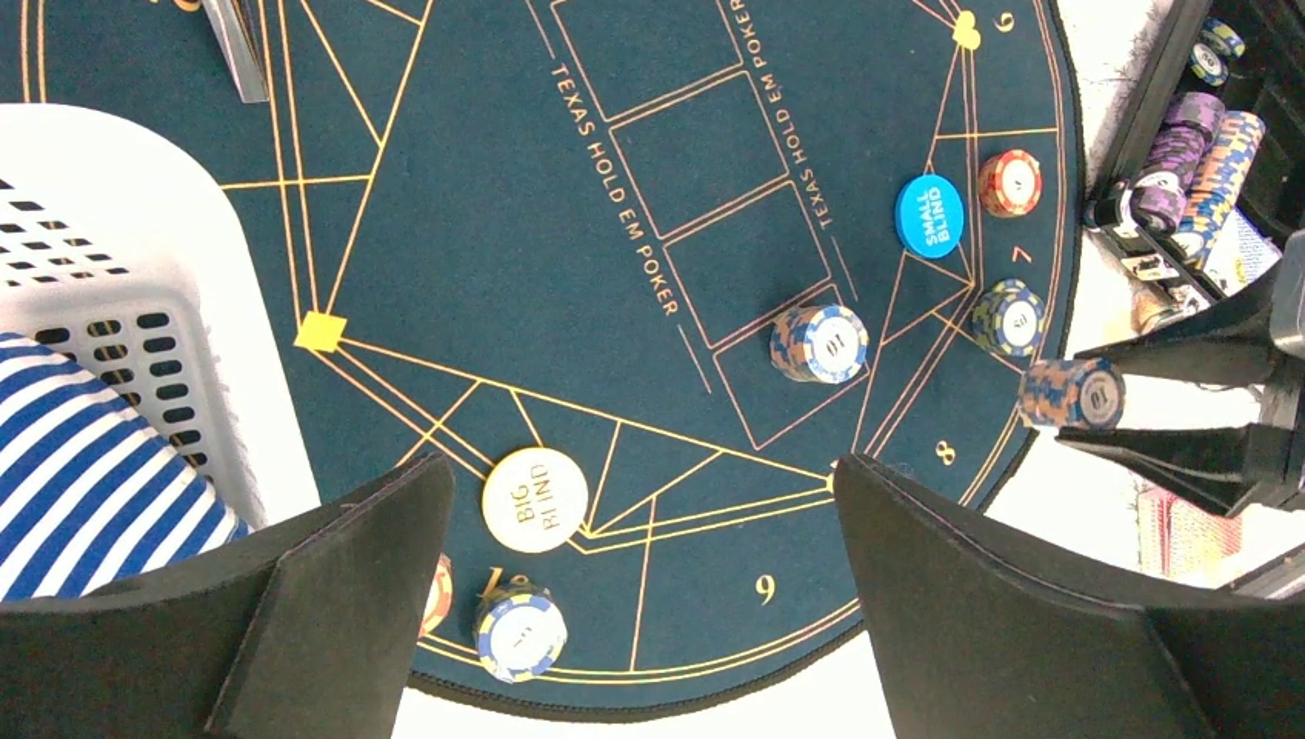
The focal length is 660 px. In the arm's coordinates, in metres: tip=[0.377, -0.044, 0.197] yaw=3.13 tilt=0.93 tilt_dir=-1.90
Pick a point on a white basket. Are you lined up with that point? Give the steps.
White basket: pixel (128, 285)
Going straight down, the gripper lands at: (507, 412)
Error right in the picture ≈ -0.145 m
Error up in the picture ≈ 0.052 m
Picture right, in the arm's axes = (cos(yaw), sin(yaw)) = (cos(3.13), sin(3.13)) = (-1.000, 0.012)
Picture up, in the arm's axes = (-sin(yaw), cos(yaw)) = (-0.012, -1.000)
Move = error right * picture right + error up * picture up = -0.145 * (-1.000, 0.012) + 0.052 * (-0.012, -1.000) = (0.144, -0.054) m
Target = tip + move = (0.377, -0.044) + (0.144, -0.054) = (0.521, -0.098) m
Distance to move = sqrt(0.144^2 + (-0.054)^2) = 0.154 m
Lined up (within 0.02 m)? 0.154 >= 0.02, so no
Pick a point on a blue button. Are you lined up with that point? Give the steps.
Blue button: pixel (931, 211)
Going straight down, the gripper lands at: (507, 412)
Error right in the picture ≈ 0.253 m
Error up in the picture ≈ 0.116 m
Picture right, in the arm's axes = (cos(yaw), sin(yaw)) = (cos(3.13), sin(3.13)) = (-1.000, 0.012)
Picture up, in the arm's axes = (-sin(yaw), cos(yaw)) = (-0.012, -1.000)
Move = error right * picture right + error up * picture up = 0.253 * (-1.000, 0.012) + 0.116 * (-0.012, -1.000) = (-0.254, -0.113) m
Target = tip + move = (0.377, -0.044) + (-0.254, -0.113) = (0.123, -0.157) m
Distance to move = sqrt((-0.254)^2 + (-0.113)^2) = 0.278 m
Lined up (within 0.02 m)? 0.278 >= 0.02, so no
